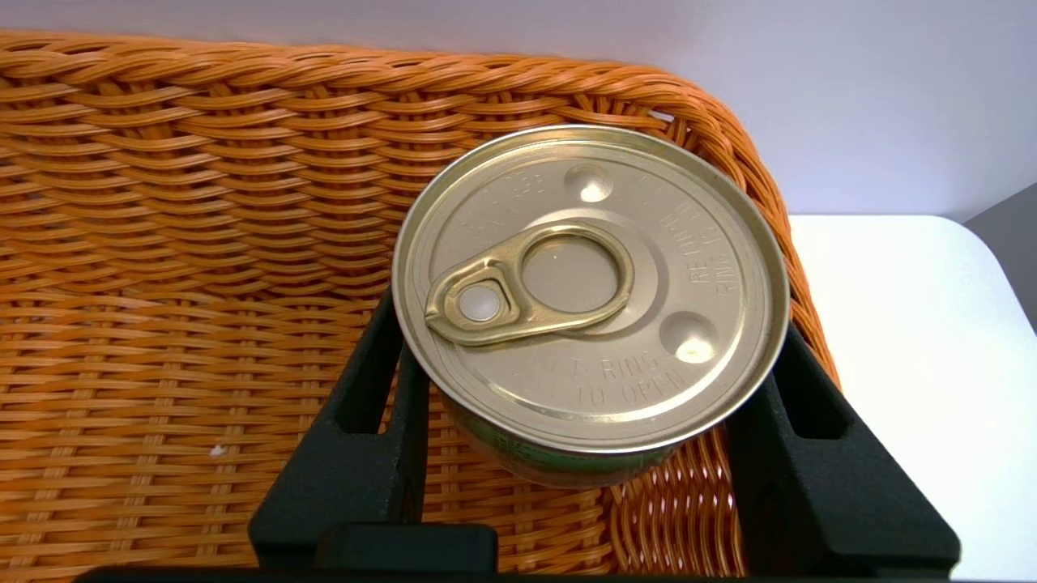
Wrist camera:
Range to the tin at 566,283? around 0.097 meters
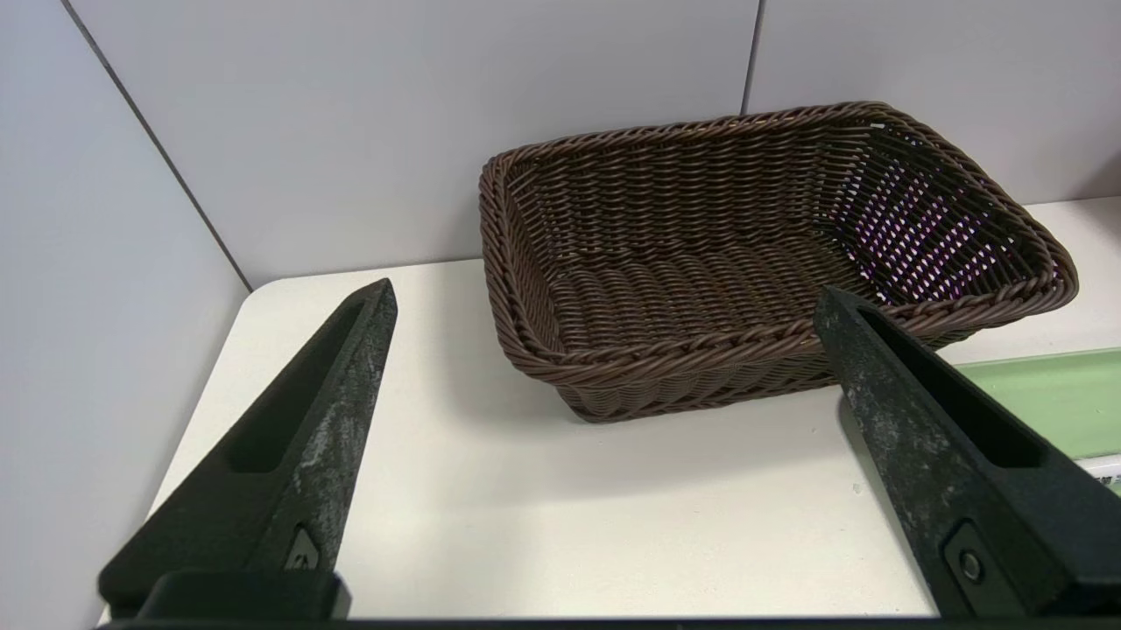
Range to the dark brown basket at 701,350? around 0.258 meters
